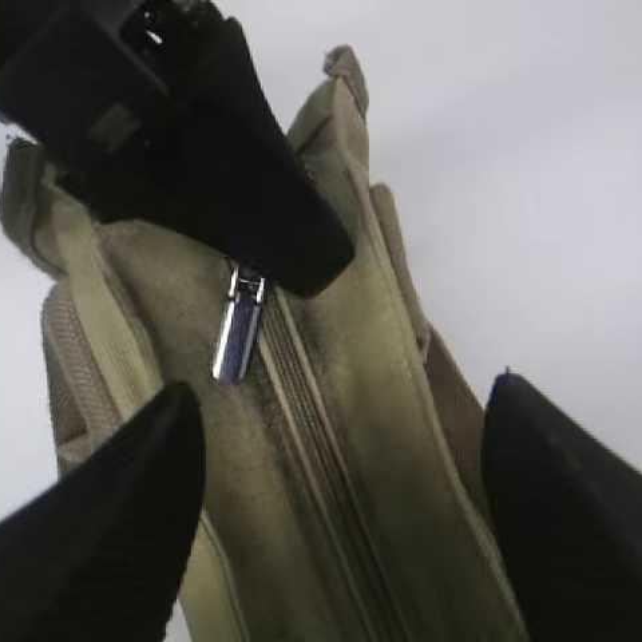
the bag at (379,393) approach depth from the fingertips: 44 mm
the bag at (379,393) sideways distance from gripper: right: 10 mm
